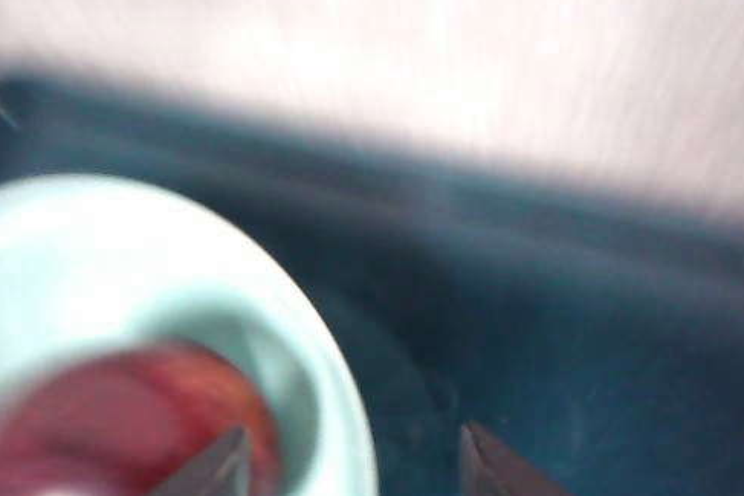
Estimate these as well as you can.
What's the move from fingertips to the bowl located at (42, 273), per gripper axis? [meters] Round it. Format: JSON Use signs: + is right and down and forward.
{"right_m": -0.07, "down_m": -0.02, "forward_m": 0.05}

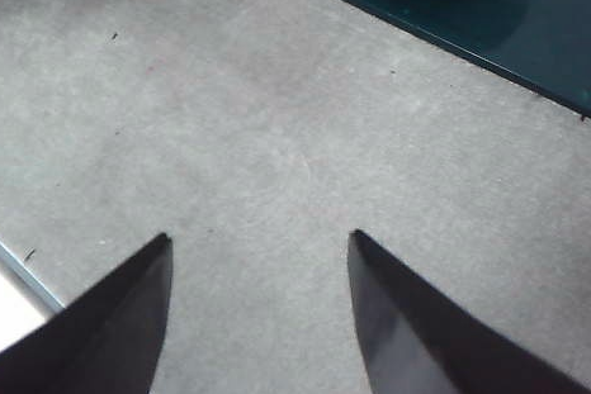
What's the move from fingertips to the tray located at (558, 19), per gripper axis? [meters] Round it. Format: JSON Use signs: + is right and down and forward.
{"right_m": 0.17, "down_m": 0.00, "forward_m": 0.22}

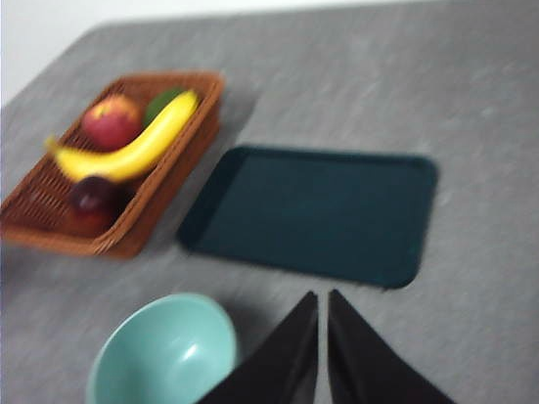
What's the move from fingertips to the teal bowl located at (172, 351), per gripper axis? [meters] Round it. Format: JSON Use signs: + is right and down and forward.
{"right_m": -0.13, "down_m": 0.19, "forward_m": 0.21}

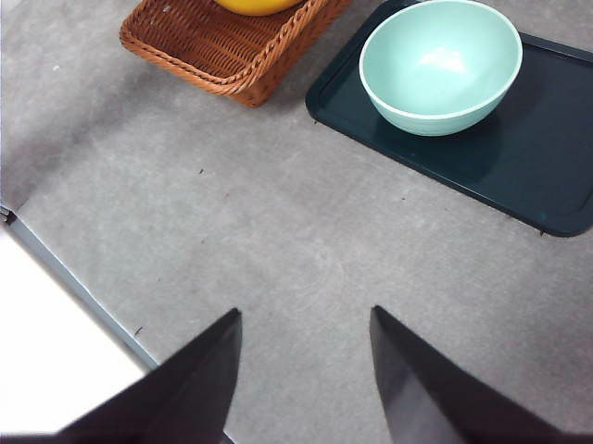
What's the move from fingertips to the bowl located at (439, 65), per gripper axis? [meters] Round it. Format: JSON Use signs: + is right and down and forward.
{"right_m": 0.12, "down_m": -0.07, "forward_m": 0.30}

